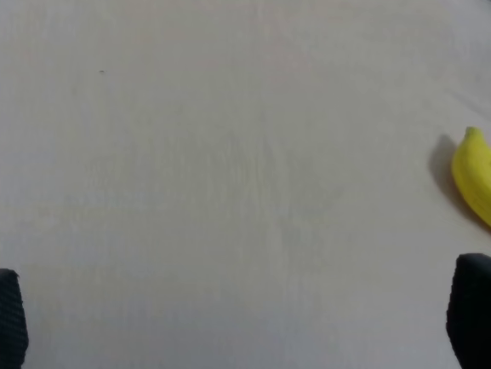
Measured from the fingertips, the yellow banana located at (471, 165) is 12.6 inches away.
